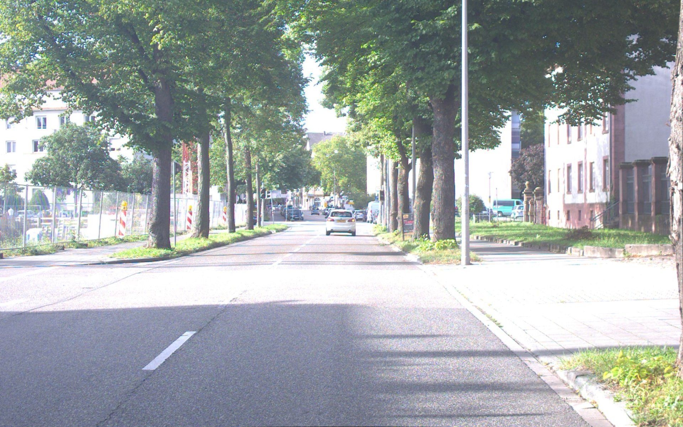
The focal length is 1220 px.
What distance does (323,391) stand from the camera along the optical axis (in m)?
9.30

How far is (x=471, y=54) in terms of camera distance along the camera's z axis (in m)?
31.5

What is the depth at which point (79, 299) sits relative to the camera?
19.1 meters

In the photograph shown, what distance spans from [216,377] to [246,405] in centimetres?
123

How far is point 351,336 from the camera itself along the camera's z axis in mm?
12912

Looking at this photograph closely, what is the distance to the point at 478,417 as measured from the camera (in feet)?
27.2

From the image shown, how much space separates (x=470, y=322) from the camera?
46.1ft

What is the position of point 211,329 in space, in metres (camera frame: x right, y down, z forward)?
(-1.43, 1.33, 13.65)

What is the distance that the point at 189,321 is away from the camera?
14.5 metres

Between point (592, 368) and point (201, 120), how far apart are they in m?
28.7

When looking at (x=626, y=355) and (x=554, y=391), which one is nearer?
(x=554, y=391)

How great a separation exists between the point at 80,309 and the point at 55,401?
8.01 meters

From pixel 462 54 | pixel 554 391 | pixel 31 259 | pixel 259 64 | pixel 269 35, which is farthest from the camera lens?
pixel 269 35

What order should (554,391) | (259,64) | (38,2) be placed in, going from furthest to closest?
(259,64) → (38,2) → (554,391)

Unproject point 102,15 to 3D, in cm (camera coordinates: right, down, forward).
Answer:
(-676, -547, 3474)

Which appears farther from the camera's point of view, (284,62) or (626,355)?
(284,62)

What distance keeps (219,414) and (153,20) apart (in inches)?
1102

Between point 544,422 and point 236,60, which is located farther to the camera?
point 236,60

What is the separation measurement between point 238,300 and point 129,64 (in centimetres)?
2253

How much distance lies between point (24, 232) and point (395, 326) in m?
21.7

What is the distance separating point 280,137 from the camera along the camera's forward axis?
73810mm

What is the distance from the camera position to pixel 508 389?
30.8 feet

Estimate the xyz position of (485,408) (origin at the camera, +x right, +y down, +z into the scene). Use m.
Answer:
(1.04, 1.41, 8.70)
